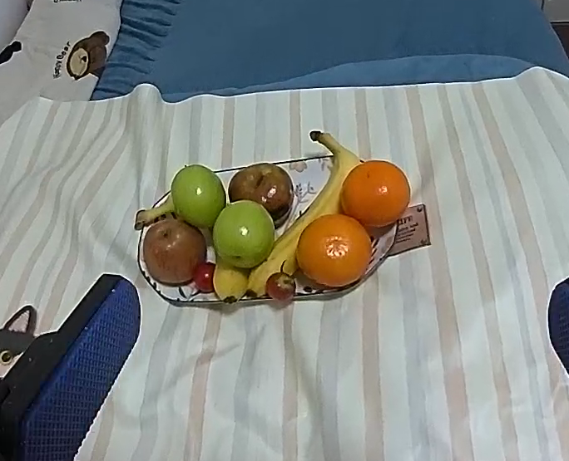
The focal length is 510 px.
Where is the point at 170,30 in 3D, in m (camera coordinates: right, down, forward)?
(-0.314, -0.518, 1.272)

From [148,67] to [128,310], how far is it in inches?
46.94

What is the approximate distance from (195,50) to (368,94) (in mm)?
764

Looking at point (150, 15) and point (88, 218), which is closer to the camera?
point (88, 218)

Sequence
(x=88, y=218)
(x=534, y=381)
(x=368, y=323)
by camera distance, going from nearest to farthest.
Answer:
(x=534, y=381), (x=368, y=323), (x=88, y=218)

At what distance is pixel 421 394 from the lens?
365 millimetres

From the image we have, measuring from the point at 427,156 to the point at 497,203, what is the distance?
9.9 centimetres

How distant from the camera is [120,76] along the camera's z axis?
3.911 feet

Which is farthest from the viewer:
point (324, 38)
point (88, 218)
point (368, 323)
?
point (324, 38)

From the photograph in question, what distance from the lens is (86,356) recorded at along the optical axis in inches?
3.88

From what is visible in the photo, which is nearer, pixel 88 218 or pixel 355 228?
pixel 355 228

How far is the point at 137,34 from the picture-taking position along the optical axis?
1280mm

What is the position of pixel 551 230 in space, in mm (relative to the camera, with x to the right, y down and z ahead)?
(225, 7, 398)

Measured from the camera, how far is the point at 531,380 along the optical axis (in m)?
0.341

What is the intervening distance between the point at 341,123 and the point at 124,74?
0.830 m

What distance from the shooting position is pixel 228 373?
43.2cm

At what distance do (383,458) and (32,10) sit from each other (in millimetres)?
1401

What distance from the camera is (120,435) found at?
0.392 meters

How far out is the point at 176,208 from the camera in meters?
0.479

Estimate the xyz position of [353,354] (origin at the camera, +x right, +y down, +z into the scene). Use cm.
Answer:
(5.3, 10.1, 40.4)

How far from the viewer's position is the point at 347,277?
1.396 ft

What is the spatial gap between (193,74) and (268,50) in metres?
0.186
